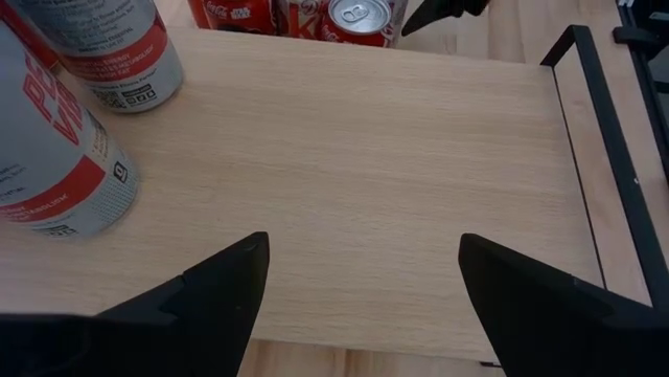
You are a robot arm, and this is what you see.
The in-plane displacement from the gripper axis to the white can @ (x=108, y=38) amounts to 11.8 cm to the left and 6.9 cm up.
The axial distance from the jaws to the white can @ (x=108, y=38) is 7.6 cm.
